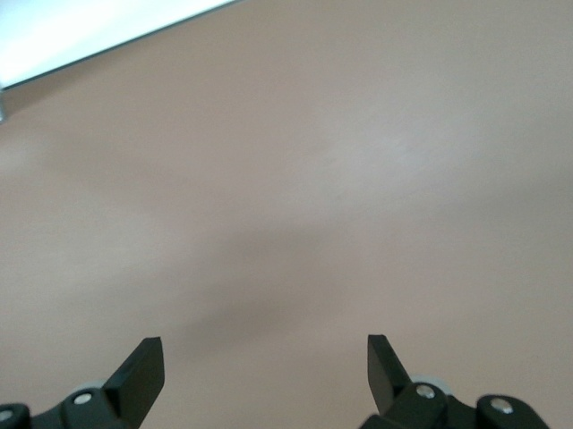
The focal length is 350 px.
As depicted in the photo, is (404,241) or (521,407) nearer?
(521,407)

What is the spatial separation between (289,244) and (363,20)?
0.303m

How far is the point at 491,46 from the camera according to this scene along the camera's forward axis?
1.408ft

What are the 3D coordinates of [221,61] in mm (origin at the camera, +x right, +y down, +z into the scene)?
(-87, -201, 448)

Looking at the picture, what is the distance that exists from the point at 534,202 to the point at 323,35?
0.330 m

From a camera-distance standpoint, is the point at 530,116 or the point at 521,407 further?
the point at 530,116

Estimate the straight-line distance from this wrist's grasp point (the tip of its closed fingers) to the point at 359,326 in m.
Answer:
0.284

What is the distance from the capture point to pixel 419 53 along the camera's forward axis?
1.425ft

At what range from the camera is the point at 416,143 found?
42.2 centimetres

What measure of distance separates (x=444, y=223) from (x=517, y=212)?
0.086 m

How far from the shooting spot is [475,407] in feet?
0.340

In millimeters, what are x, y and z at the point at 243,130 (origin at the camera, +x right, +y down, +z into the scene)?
(-57, -108, 440)

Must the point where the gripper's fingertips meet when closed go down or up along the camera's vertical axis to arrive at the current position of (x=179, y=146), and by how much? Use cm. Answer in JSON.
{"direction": "up", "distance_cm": 15.0}

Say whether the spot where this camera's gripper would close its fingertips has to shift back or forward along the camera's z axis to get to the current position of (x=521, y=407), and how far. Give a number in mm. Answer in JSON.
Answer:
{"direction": "back", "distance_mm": 69}

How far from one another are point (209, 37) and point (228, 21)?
3.2 cm

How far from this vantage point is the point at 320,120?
434 mm

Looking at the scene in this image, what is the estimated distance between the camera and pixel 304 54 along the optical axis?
44.1 cm

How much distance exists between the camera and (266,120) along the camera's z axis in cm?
43.9

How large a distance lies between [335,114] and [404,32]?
140 mm

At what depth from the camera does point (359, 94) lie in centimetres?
43.3

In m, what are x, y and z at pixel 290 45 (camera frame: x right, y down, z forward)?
(0.002, -0.220, 0.443)

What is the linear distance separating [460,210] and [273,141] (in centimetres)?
24.2

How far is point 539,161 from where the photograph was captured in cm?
40.8

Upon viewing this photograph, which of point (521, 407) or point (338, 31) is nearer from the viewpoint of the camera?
point (521, 407)

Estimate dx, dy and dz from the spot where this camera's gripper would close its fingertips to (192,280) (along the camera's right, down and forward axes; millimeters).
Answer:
(-112, 22, 277)
